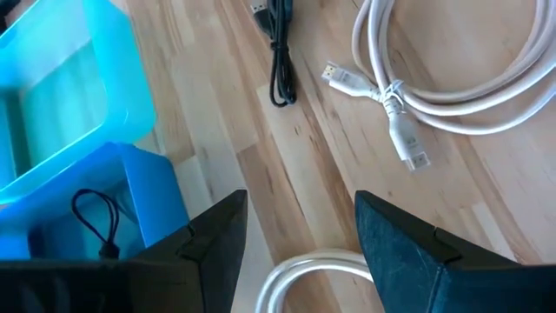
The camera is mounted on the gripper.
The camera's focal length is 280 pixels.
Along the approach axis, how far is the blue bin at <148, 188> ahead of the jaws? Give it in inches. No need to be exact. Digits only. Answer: 5
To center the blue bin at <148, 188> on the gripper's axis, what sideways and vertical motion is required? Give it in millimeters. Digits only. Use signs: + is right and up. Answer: (-133, -59)
